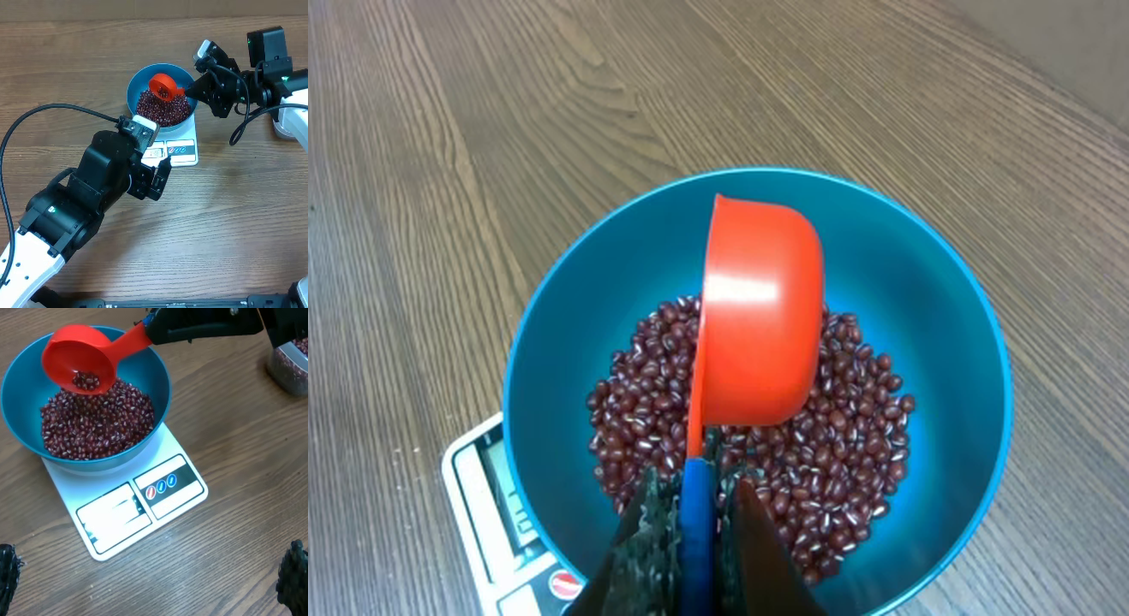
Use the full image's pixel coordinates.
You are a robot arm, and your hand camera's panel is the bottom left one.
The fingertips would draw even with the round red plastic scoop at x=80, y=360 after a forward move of 18.4 cm.
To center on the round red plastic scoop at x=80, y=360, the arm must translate left.
